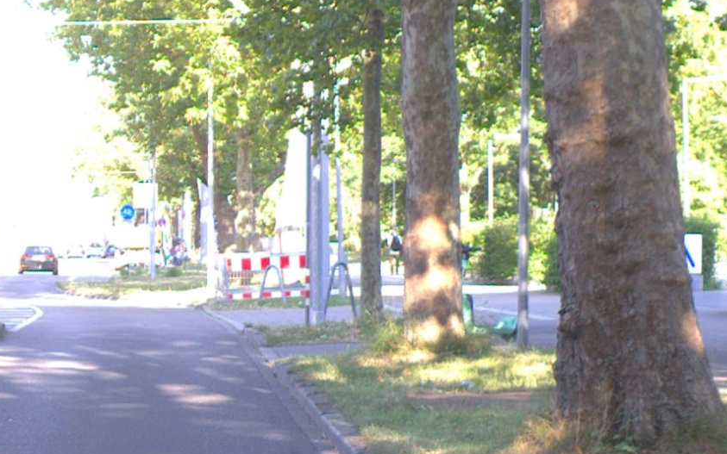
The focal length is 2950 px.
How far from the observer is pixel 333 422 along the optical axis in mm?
24731

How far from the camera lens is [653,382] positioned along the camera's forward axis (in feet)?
54.7

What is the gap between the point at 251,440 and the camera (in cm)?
2245

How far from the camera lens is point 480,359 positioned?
97.7 feet

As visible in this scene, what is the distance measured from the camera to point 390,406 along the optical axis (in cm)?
2437

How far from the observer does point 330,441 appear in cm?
2269

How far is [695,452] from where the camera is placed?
16.4 metres

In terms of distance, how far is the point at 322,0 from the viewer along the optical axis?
135ft
